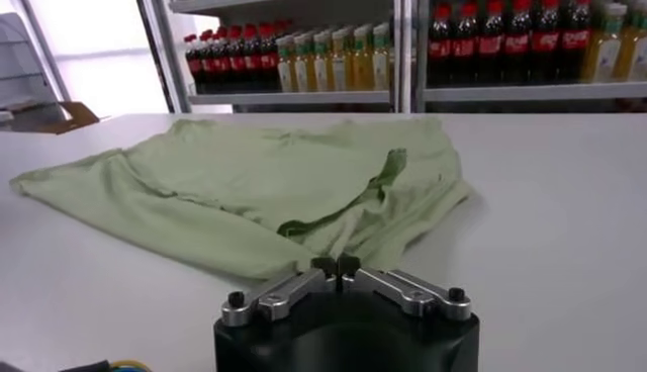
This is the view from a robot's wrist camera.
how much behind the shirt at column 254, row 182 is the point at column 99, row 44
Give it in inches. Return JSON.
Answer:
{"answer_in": 75.6}
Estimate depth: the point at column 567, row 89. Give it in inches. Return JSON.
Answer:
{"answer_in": 36.8}
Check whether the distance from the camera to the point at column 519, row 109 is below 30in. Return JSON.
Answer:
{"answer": false}
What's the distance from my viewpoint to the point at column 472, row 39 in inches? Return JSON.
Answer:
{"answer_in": 39.2}
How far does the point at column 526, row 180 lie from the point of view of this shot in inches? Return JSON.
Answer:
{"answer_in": 14.5}
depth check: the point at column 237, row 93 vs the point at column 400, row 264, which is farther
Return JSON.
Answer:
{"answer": "point at column 237, row 93"}
